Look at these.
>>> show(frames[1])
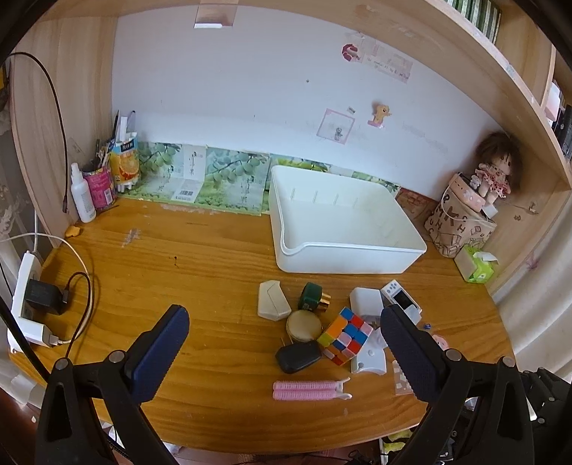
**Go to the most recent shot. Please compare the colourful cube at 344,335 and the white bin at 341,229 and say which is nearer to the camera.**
The colourful cube

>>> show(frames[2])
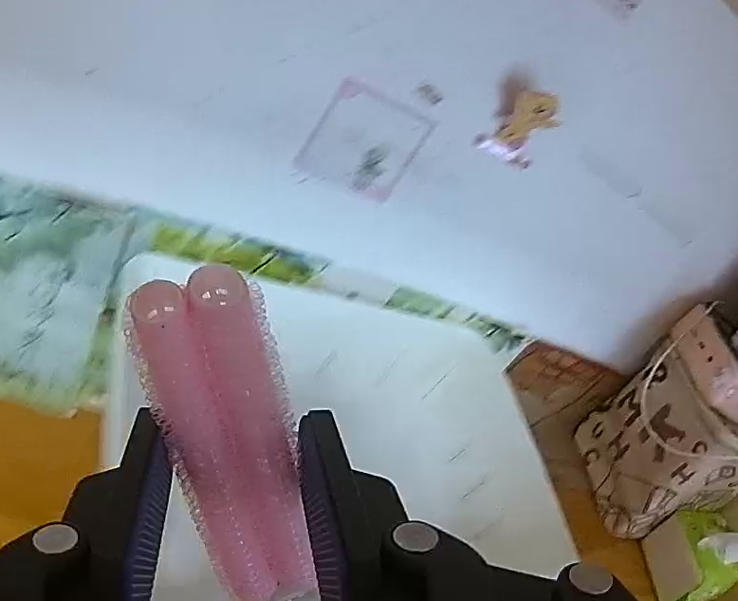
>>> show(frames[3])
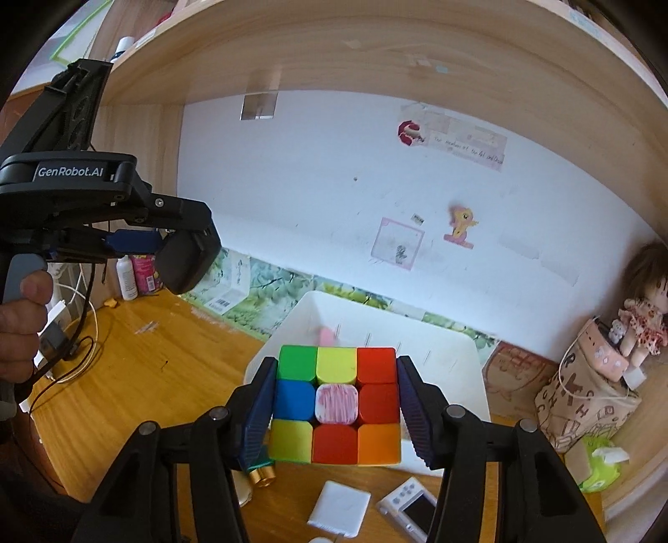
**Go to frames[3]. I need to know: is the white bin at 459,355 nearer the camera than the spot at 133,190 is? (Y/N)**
N

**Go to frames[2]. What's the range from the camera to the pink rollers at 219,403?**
Approx. 4 inches

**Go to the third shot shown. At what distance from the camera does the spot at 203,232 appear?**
Approx. 5 inches

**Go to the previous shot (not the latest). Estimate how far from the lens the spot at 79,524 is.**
Approx. 3 inches

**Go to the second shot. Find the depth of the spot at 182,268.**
Approx. 15 inches

